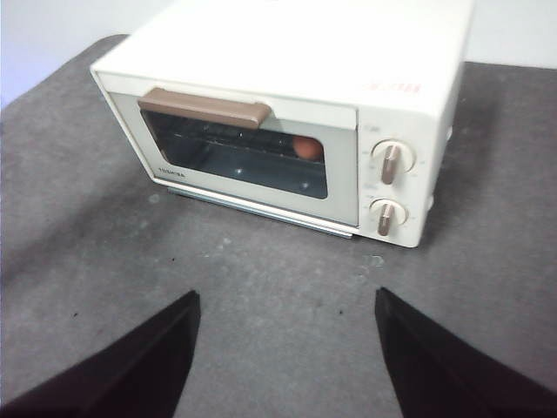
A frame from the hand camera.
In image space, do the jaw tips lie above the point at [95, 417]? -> Yes.
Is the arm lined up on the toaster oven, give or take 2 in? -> Yes.
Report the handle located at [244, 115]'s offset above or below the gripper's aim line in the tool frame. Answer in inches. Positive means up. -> 0.9
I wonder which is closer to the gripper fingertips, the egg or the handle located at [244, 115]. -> handle
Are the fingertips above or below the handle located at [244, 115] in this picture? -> Below.
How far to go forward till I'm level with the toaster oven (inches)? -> 9.8
